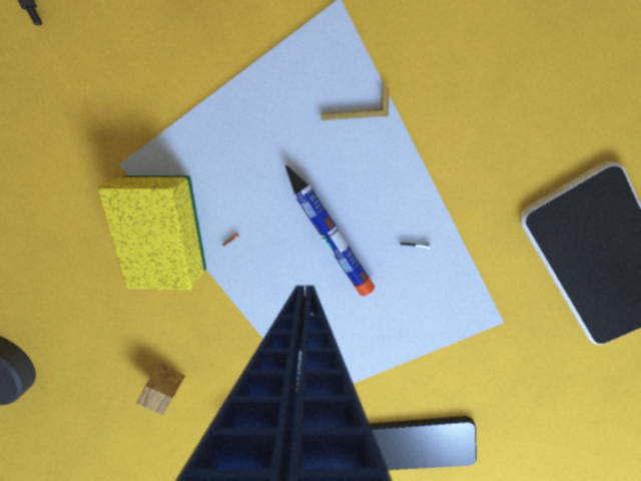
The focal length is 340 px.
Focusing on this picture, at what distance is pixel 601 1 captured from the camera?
0.217m

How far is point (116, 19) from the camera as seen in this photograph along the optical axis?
239mm

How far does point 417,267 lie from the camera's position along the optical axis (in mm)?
300

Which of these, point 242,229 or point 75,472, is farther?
point 75,472

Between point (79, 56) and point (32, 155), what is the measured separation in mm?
96

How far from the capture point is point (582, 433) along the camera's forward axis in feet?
1.209

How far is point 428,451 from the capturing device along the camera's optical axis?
384 mm

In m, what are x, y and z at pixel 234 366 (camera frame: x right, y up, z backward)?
(-0.091, -0.134, -0.363)

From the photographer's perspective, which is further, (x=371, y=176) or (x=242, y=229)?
(x=242, y=229)

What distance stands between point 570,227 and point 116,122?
368 mm

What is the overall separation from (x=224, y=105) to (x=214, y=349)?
0.785ft

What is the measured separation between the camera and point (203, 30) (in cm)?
23.8

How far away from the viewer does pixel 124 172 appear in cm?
28.4

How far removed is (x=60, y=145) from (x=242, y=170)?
151 mm

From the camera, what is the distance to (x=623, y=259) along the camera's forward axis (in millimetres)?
277

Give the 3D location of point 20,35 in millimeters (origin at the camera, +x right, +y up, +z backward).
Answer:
(-218, 149, -248)

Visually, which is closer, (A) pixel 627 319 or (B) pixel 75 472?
(A) pixel 627 319
